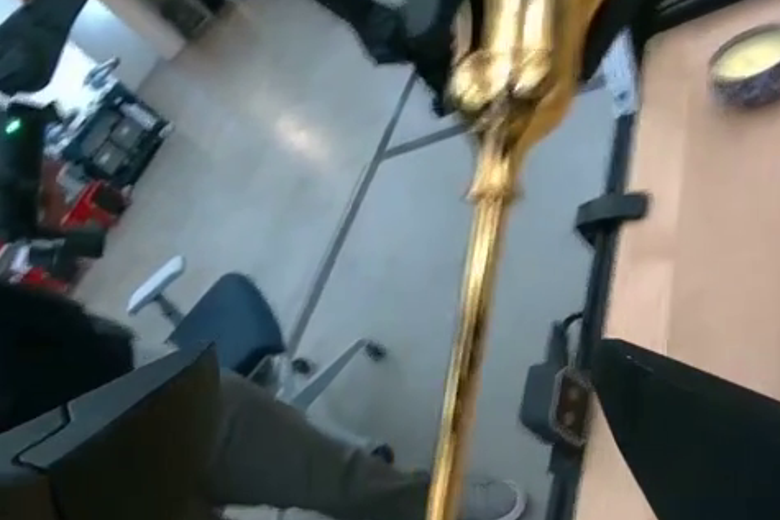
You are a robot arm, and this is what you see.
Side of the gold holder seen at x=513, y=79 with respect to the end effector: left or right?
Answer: right
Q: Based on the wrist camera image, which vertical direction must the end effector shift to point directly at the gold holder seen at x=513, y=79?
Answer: up
